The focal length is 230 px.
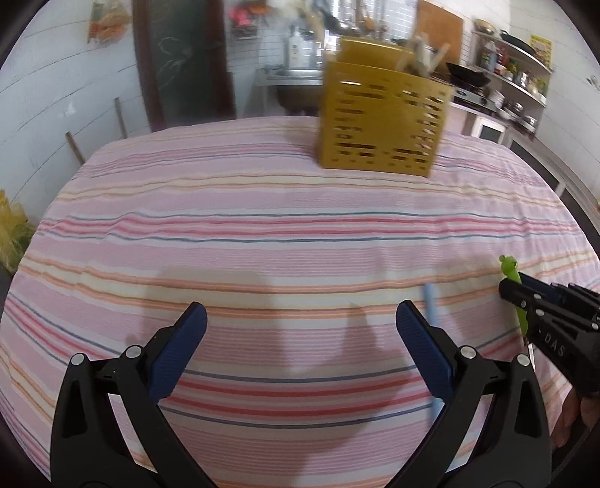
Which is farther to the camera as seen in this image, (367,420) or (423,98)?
(423,98)

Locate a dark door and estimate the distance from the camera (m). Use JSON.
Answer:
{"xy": [180, 60], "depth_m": 0.992}

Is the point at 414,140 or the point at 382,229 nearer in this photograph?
the point at 382,229

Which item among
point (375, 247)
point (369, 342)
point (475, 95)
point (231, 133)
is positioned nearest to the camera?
point (369, 342)

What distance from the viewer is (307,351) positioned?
0.127 m

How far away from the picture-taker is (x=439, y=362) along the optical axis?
6.3 centimetres

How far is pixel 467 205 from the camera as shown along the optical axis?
0.734 ft

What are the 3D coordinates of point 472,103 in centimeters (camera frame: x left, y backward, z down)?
(-98.9, -87.5, -77.5)

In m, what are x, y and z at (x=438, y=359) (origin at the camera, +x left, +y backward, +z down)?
(-0.050, -0.064, 0.043)

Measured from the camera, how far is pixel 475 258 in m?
0.173

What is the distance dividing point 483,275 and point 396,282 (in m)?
0.096

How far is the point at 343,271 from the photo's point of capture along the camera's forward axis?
6.57 inches

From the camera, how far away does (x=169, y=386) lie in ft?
0.208

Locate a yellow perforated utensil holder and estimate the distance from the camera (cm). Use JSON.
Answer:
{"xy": [383, 120], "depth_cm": 22.1}

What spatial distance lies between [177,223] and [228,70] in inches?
55.75

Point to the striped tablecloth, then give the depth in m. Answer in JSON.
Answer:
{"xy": [263, 225], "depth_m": 0.196}

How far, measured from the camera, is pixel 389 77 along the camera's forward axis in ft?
0.600

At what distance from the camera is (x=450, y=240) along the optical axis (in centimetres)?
18.7

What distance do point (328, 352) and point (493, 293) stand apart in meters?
0.156

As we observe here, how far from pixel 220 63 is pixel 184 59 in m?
0.255
